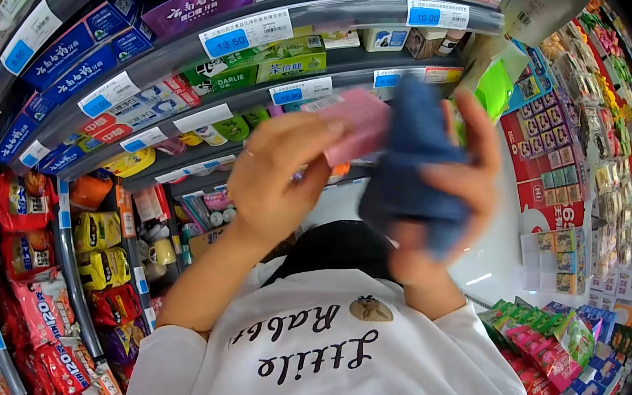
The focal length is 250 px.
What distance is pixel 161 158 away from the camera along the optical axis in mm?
608

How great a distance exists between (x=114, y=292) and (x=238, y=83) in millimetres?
742

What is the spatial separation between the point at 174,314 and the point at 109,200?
2.346 ft

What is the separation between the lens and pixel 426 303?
0.266m

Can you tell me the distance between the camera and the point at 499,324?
0.652m

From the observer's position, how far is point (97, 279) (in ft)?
1.673

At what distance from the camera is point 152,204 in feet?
3.063

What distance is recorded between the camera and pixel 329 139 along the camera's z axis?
14.9 cm

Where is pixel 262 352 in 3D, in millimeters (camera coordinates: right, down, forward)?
(-53, 164, 225)

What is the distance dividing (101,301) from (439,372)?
857mm

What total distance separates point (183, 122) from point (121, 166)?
357 millimetres

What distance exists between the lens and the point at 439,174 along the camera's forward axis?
111 millimetres

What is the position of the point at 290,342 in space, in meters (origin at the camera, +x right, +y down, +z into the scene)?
(-0.025, 0.158, 0.241)

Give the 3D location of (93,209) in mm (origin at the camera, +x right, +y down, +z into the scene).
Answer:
(-808, 32, 650)

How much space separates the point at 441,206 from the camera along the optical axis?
116 mm

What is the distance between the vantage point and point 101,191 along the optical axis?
64.4 cm
